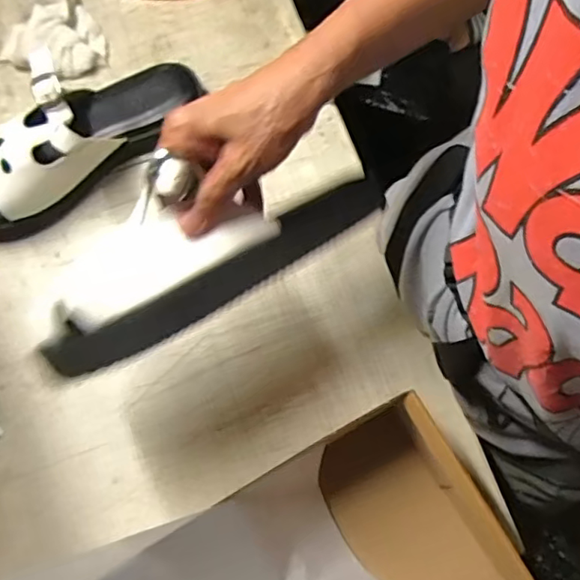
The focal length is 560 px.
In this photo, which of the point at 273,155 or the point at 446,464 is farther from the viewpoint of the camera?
the point at 446,464

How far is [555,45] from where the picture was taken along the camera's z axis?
189 mm

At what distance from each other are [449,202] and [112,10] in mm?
472

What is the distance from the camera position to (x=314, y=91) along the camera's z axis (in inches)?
12.31

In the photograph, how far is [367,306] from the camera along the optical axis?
1.737 ft

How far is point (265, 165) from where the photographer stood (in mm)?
327

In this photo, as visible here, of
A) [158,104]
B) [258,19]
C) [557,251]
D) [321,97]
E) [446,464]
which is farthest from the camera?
[258,19]

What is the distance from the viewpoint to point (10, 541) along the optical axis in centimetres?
49.9

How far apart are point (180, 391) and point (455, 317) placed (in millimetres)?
267

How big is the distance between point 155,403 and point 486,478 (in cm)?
31.0

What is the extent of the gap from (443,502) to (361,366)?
141 millimetres

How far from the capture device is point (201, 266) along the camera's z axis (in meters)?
0.343

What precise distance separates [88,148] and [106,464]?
285 millimetres

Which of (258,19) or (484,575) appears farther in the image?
(258,19)

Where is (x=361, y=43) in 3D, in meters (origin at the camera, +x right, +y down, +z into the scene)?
(0.042, -0.140, 0.318)

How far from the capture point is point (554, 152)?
0.663 feet

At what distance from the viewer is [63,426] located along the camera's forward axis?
20.65 inches

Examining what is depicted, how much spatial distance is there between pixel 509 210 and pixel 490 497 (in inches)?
13.17

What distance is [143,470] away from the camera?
0.508 meters

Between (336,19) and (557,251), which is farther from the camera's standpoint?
(336,19)

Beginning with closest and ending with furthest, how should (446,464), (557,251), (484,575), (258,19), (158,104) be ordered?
(557,251)
(446,464)
(484,575)
(158,104)
(258,19)

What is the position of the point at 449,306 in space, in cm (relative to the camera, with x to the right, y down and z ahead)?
(11.5, 1.2, 39.0)

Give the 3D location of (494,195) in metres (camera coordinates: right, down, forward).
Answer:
(0.094, -0.043, 0.248)
